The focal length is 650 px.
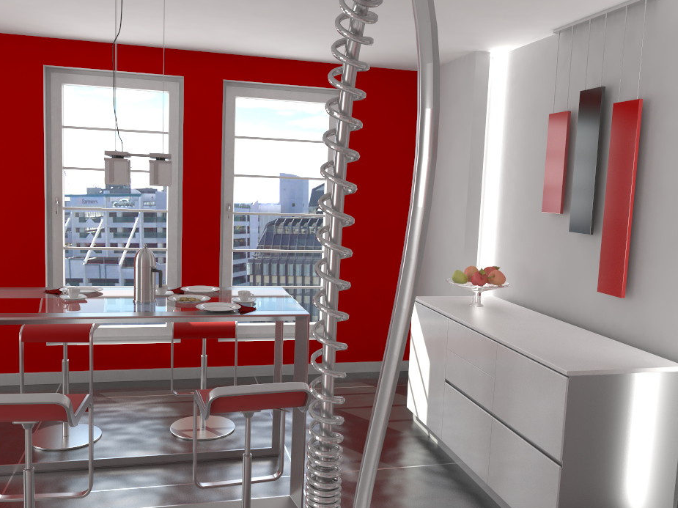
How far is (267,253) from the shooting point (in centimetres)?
548

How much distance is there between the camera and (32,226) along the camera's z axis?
489 cm

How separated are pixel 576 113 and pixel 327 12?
5.14ft

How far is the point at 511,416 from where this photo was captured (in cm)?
315

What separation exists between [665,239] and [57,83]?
428 cm

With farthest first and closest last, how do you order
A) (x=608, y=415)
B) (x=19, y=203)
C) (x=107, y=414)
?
(x=19, y=203) → (x=107, y=414) → (x=608, y=415)

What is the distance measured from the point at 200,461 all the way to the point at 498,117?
10.1 feet

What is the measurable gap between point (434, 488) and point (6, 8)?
379cm

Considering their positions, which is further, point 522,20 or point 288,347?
point 288,347

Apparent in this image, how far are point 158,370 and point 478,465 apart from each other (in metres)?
2.81

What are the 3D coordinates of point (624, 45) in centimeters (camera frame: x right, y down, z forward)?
(147, -107, 334)

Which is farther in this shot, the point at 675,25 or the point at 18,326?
the point at 18,326

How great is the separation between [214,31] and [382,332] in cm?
282

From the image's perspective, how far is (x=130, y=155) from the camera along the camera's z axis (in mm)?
3113

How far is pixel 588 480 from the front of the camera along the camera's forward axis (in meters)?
2.80

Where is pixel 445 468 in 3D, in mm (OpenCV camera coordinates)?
(619, 1252, 3773)

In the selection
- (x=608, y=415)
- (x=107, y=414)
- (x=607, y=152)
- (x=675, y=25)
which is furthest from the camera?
(x=107, y=414)

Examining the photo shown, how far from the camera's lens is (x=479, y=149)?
4.70 m

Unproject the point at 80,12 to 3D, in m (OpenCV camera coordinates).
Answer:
(-1.58, -1.48, 4.01)

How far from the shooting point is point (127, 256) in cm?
520

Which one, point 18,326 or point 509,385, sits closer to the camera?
point 509,385

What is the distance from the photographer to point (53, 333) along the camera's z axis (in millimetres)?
3765

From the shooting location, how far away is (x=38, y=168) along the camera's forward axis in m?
4.86
